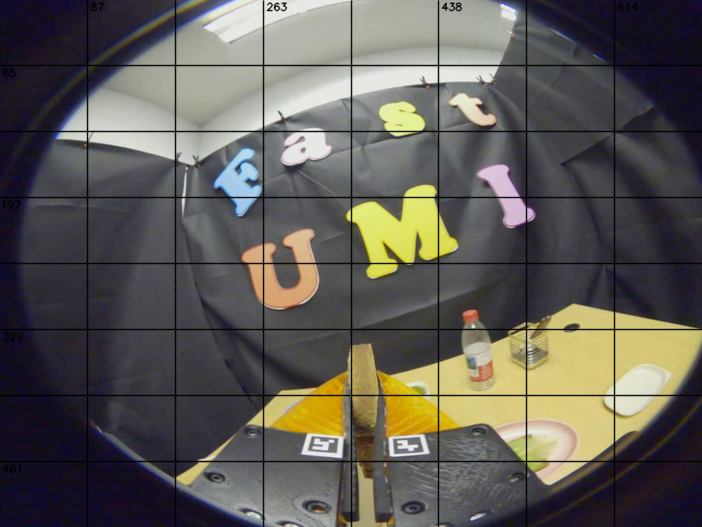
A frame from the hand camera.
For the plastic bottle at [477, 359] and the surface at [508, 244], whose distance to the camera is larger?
Farther: the surface at [508, 244]
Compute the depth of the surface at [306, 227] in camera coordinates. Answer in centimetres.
Around 89.6 cm.
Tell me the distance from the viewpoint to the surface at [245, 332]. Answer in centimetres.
Approximately 83.9 cm.
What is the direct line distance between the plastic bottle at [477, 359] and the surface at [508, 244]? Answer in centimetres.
Best guess: 60.2 cm.
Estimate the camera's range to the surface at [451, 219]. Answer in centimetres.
Looks like 82.8 cm.
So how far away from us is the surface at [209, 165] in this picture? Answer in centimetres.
Close to 98.2 cm.
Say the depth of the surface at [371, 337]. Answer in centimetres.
Somewhere near 82.3 cm.
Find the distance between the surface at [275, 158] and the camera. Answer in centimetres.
Roughly 93.9 cm from the viewpoint.
